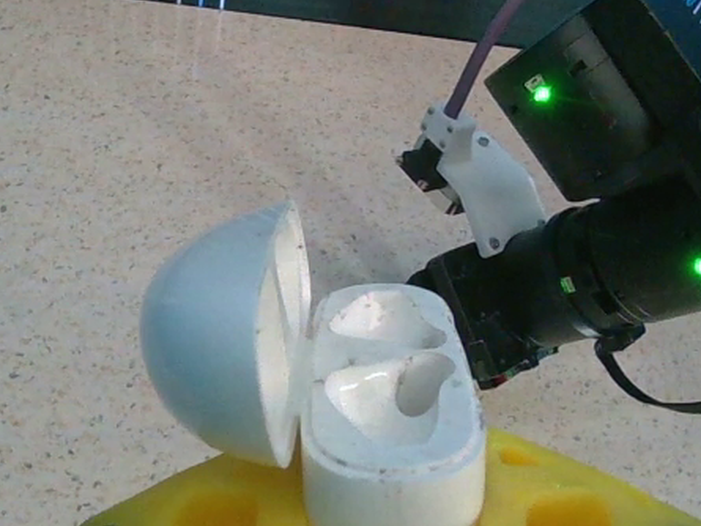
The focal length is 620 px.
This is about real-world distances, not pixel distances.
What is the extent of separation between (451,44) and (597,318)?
0.439 m

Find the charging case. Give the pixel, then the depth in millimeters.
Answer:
(393, 452), 61 millimeters

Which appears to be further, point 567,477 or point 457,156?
point 457,156

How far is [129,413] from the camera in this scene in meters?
0.310

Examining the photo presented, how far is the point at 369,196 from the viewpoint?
447mm

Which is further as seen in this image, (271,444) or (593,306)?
(593,306)

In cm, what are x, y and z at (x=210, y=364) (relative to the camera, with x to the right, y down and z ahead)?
(-1.3, 1.0, 6.0)

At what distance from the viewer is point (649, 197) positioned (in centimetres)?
22.4

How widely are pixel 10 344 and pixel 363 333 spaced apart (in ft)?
0.956

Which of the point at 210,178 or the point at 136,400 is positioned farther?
the point at 210,178

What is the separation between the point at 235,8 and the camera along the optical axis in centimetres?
55.6

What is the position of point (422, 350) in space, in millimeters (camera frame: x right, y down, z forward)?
(9, 11, 75)

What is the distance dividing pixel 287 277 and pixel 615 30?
0.168 meters

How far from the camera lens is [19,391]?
30.4 centimetres

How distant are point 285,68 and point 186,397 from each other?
0.492m

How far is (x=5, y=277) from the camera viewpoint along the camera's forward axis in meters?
0.338

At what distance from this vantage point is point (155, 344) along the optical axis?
6.4cm

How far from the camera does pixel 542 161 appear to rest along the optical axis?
0.740 ft
